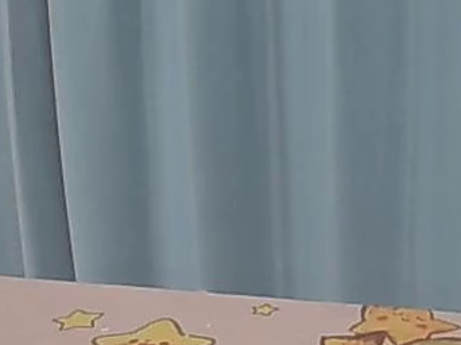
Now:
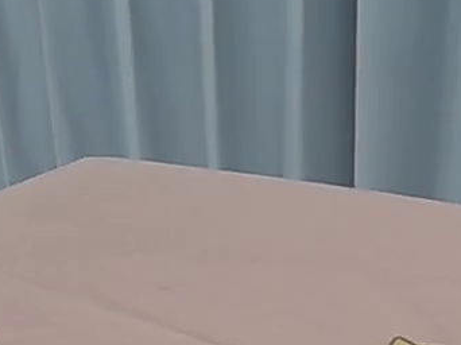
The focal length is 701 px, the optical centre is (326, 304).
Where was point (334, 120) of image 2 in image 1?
[51, 202]
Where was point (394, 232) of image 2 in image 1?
out of view
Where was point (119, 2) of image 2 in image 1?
out of view
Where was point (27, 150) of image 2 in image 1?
out of view
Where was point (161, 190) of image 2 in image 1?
out of view
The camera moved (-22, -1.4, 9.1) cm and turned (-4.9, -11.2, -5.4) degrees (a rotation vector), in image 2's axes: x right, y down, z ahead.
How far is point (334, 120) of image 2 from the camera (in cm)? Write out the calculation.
Same point in image 1: (51, 202)
Lens distortion: too large to triangulate
Estimated depth ≈ 107.0 cm
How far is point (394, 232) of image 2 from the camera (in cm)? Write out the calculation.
Same point in image 1: out of view, so can't triangulate
Estimated depth ≈ 47.5 cm
